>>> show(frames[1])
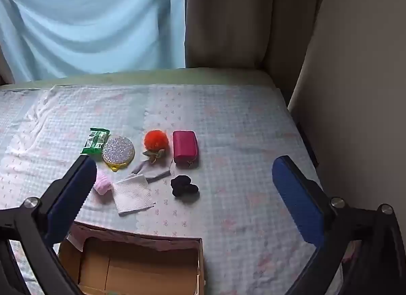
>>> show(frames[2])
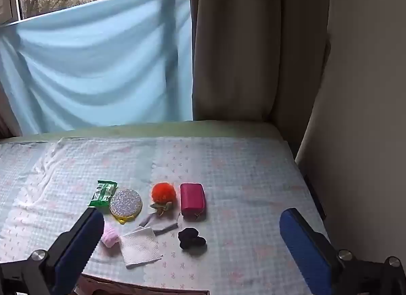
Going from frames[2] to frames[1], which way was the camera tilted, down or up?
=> Down
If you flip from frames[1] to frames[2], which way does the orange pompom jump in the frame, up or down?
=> Down
